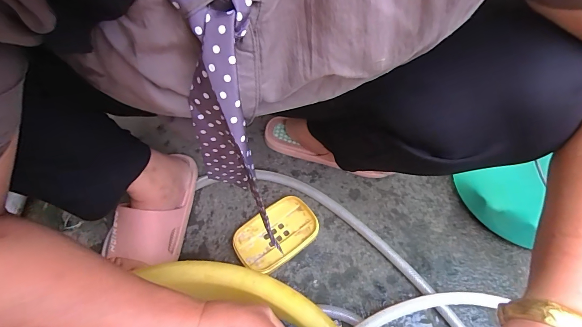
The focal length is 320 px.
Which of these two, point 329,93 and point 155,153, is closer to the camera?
point 329,93

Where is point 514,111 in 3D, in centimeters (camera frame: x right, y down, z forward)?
(16.3, -3.8, 23.5)

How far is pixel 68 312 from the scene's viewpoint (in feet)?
0.82

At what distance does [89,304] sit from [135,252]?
0.25 m

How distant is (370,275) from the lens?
54.4 cm

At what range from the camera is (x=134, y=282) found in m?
0.29

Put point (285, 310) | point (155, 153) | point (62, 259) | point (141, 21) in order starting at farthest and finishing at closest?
point (155, 153) > point (285, 310) > point (62, 259) > point (141, 21)

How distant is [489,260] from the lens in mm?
560

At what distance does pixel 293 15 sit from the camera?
0.681 ft

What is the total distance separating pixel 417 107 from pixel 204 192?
0.44 m

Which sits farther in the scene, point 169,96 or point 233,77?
point 169,96

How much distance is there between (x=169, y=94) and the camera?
23.0 centimetres

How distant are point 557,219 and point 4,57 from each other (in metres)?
0.39

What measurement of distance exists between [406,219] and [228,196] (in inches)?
13.04

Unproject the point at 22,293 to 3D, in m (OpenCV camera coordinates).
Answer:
(-0.194, 0.094, 0.233)

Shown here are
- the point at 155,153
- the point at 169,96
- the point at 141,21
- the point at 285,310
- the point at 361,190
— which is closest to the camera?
the point at 141,21

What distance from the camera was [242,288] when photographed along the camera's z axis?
377 mm

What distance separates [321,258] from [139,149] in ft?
1.11

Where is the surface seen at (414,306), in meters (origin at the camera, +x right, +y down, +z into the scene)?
(0.190, 0.221, 0.496)

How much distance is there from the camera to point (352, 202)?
60.2cm

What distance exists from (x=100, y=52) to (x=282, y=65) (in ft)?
0.39

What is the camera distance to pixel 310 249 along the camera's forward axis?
559 mm
